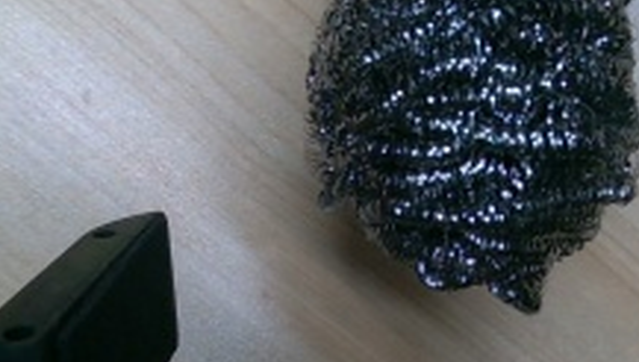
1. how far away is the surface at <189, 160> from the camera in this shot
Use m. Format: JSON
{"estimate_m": 0.137}
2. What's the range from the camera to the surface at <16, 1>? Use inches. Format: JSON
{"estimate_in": 5.4}
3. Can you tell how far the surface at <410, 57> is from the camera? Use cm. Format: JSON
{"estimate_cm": 8.7}
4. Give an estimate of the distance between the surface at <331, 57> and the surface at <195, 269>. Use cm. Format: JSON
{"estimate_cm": 7.4}
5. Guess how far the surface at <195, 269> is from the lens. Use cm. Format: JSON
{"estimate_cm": 13.9}
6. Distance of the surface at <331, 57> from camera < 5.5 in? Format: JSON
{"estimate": true}
